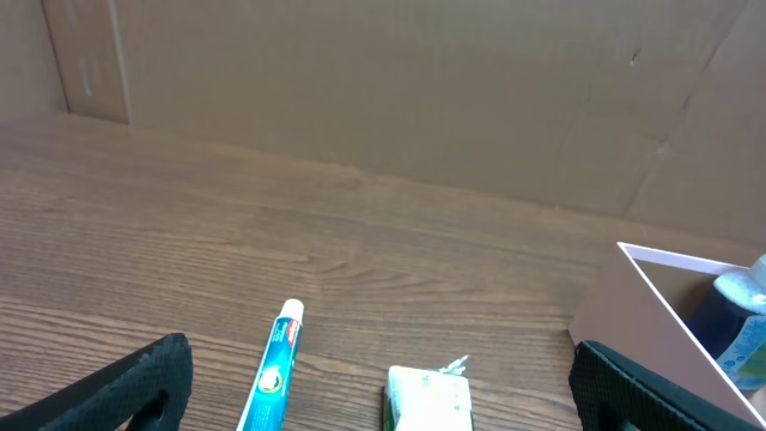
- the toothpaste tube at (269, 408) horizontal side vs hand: Left
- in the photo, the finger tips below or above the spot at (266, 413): Above
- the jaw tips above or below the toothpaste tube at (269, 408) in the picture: Above
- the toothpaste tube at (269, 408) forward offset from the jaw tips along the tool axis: 9 cm
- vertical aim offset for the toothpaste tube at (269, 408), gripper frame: 14 cm down
